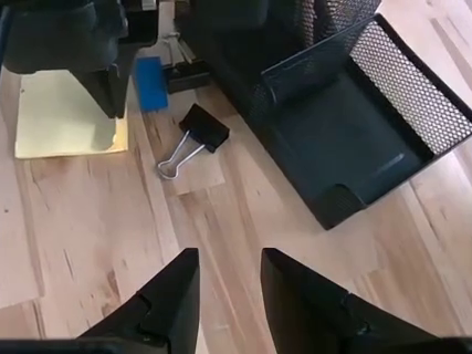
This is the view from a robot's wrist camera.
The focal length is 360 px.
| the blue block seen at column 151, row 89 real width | 2.2 centimetres |
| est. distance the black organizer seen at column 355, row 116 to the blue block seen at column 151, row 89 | 15.5 centimetres |
